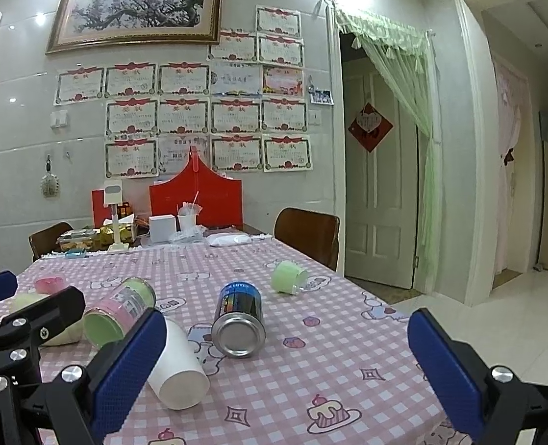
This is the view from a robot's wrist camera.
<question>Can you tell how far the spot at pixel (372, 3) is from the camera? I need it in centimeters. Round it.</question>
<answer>The camera is 168 centimeters from the spot at pixel (372, 3).</answer>
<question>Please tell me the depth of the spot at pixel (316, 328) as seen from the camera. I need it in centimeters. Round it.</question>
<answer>About 42 centimeters.</answer>
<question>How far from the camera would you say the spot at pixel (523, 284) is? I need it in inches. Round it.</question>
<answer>The camera is 80 inches from the spot at pixel (523, 284).</answer>
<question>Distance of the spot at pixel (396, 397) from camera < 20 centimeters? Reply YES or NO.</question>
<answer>NO.</answer>
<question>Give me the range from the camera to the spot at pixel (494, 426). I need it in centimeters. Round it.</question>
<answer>Looks like 4 centimeters.</answer>
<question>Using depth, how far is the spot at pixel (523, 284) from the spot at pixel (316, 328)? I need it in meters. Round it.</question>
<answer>My estimate is 2.78 meters.</answer>
